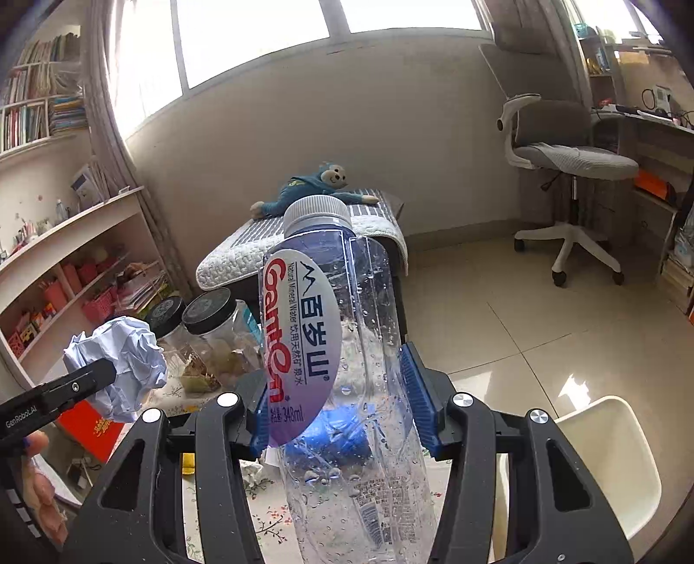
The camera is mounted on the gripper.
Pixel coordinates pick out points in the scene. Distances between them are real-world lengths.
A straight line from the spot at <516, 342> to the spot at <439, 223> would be seventy-three centimetres long.
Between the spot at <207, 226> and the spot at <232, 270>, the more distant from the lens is the spot at <207, 226>.
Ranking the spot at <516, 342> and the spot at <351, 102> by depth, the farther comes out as the spot at <351, 102>.
